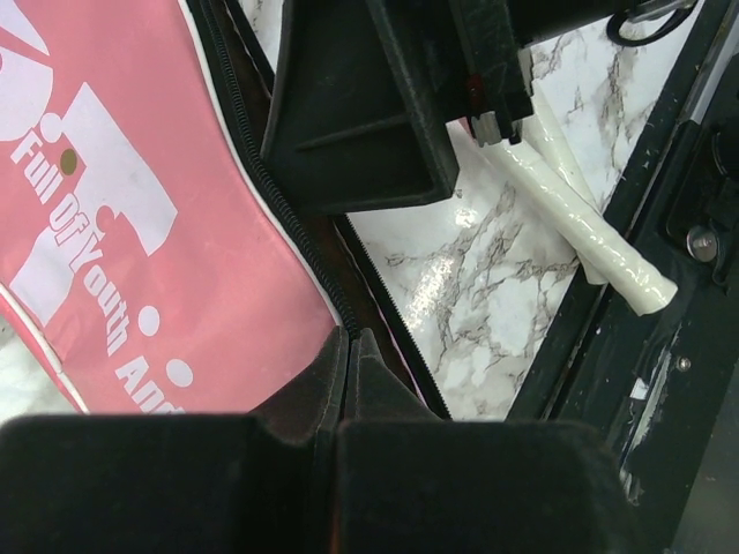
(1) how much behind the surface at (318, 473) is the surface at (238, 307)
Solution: About 103 mm
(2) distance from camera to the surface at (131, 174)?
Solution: About 177 mm
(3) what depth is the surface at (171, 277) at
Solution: About 169 mm
